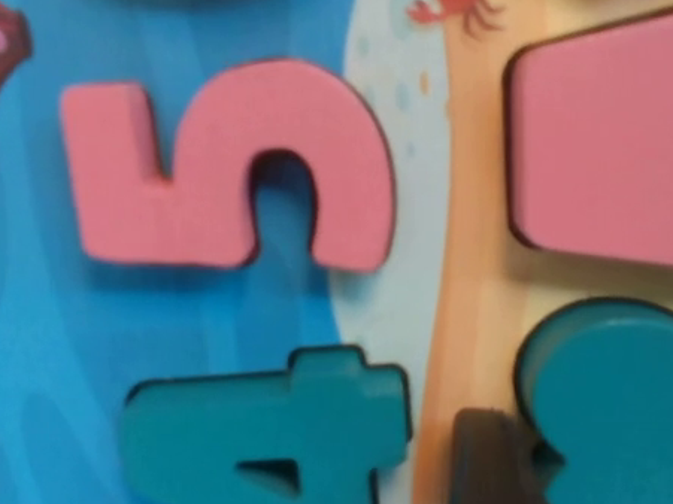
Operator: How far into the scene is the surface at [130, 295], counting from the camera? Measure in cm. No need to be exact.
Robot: 12
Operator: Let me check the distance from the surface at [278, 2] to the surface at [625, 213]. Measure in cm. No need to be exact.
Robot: 5
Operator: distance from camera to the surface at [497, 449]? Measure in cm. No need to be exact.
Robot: 10
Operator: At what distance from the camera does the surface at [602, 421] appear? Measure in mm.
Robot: 114
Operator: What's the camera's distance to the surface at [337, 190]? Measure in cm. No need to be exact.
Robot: 11
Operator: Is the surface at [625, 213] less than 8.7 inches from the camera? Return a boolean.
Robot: True
